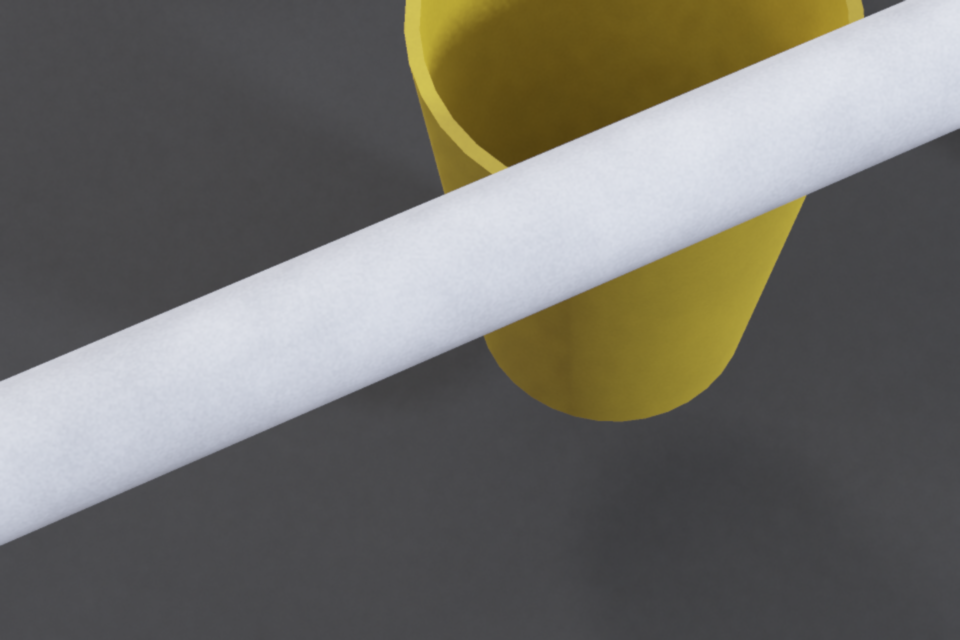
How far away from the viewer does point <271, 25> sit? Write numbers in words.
sixty-eight centimetres
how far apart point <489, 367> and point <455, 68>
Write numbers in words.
twelve centimetres
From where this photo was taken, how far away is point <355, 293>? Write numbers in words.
forty-three centimetres
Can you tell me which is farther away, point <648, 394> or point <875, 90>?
point <648, 394>
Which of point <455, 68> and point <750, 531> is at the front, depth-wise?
point <455, 68>
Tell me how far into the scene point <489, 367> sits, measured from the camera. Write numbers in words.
sixty-three centimetres
